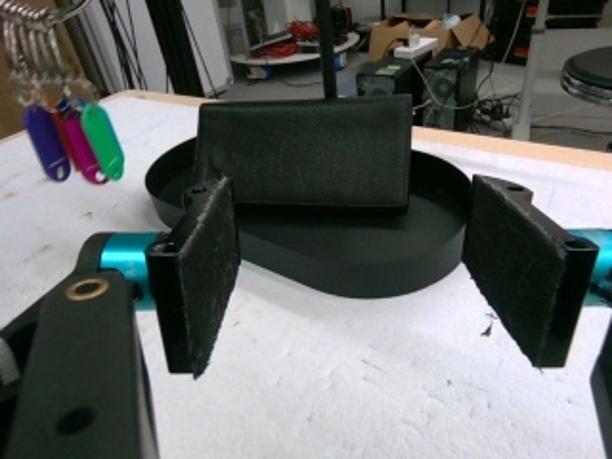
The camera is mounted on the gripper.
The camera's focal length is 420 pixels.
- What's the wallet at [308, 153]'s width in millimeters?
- approx. 88 mm
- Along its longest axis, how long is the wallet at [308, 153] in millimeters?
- approx. 184 mm
